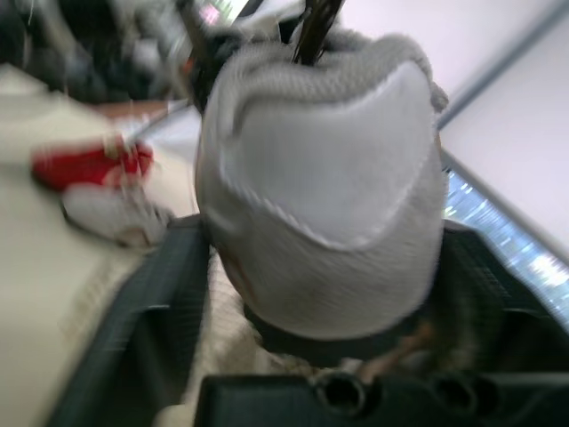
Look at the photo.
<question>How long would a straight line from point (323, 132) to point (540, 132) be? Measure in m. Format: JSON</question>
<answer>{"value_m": 0.999}</answer>
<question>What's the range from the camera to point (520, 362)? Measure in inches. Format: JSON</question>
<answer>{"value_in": 2.5}</answer>
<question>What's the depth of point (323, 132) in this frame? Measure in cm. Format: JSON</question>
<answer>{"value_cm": 6.4}</answer>
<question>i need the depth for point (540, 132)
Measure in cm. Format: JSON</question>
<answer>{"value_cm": 82.9}</answer>
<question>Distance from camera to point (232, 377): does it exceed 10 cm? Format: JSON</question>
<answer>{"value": false}</answer>
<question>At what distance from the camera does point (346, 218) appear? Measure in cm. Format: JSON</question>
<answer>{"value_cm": 6.6}</answer>
